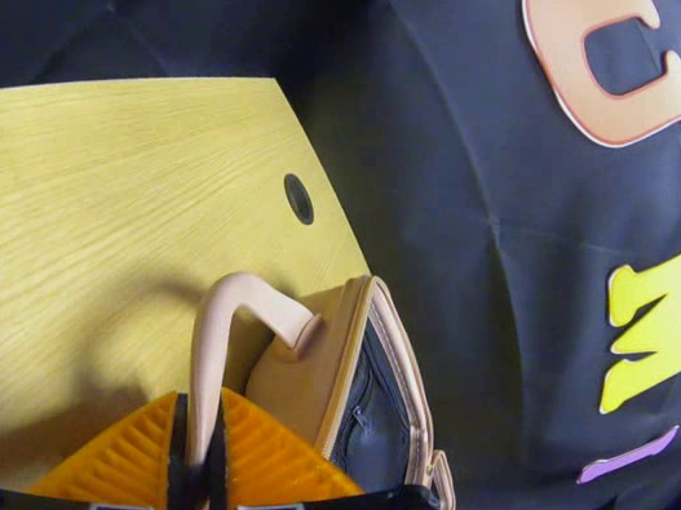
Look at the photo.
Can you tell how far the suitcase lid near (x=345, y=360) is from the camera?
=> 164 mm
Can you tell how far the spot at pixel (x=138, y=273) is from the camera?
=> 148 mm
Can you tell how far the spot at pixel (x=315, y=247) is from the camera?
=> 374 mm
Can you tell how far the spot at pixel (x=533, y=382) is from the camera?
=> 606 mm
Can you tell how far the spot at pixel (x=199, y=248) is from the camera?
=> 195 mm
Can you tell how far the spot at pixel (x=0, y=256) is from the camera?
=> 90 mm
